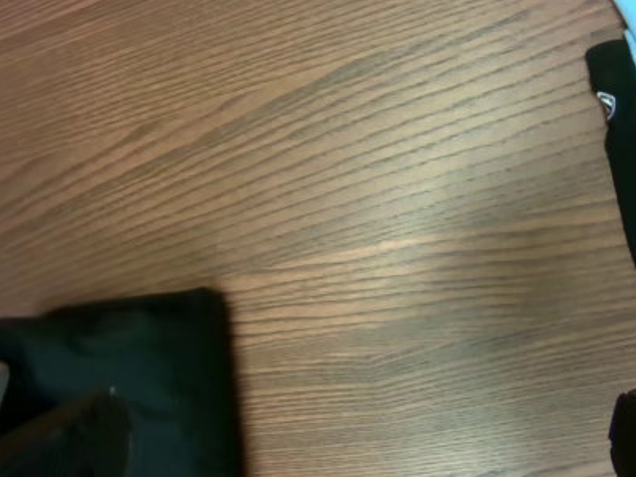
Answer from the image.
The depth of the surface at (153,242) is 15.3 in.
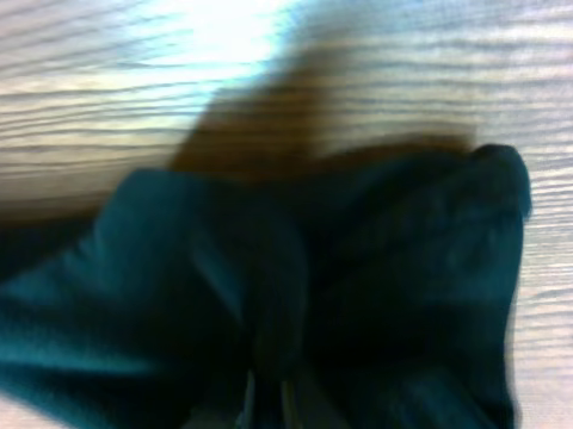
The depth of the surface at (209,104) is 8.0 in.
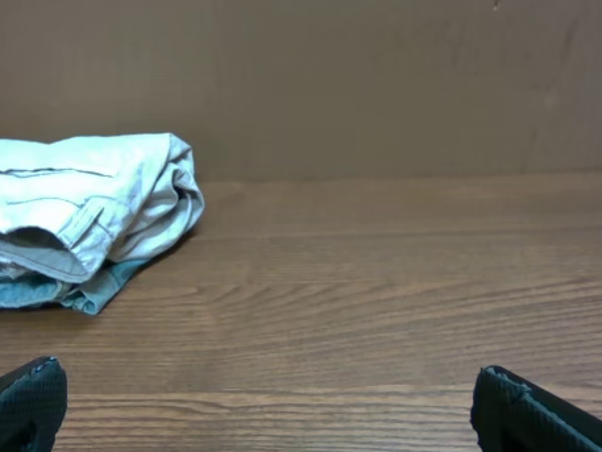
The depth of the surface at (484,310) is 14.8 in.
